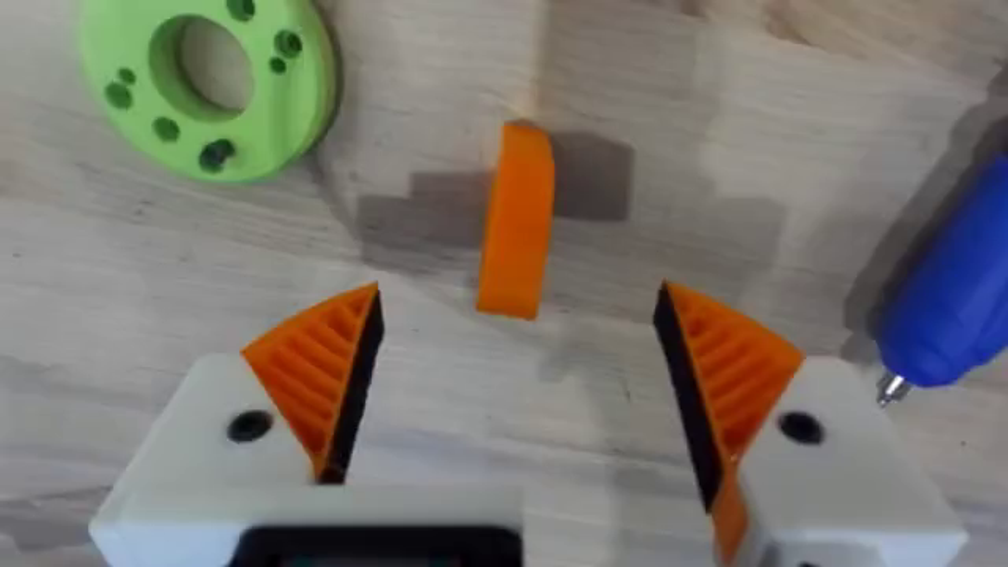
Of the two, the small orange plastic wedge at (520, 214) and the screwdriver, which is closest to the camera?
the small orange plastic wedge
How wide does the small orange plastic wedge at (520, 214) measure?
roughly 2.0 cm
